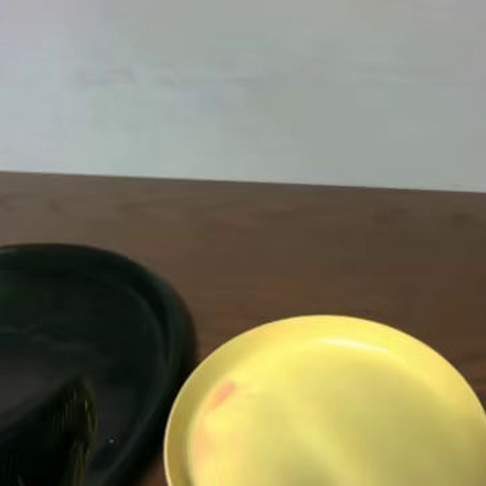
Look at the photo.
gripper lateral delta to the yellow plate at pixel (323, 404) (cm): 1.6 to the right
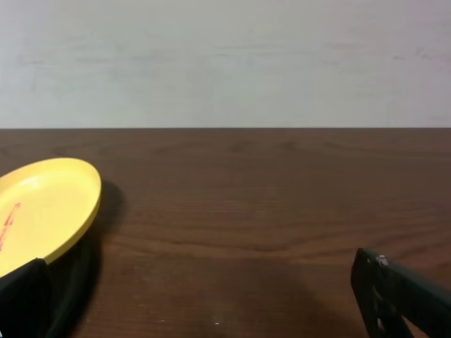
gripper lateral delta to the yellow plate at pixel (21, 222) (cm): 20.7 to the left
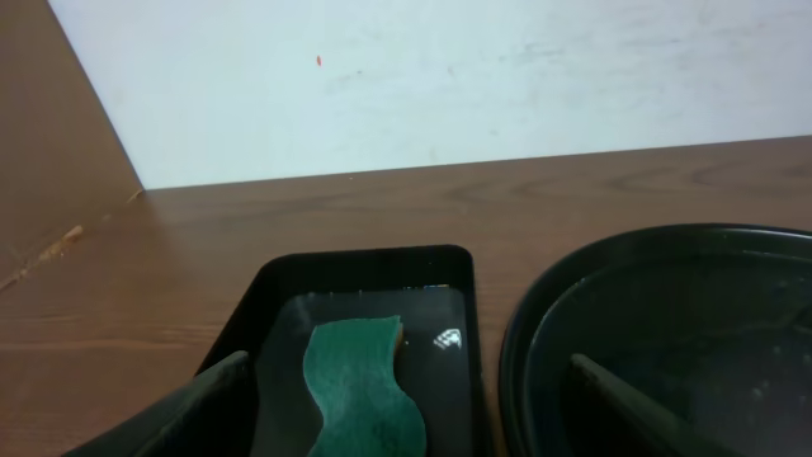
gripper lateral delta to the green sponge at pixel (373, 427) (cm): 1.9 to the left
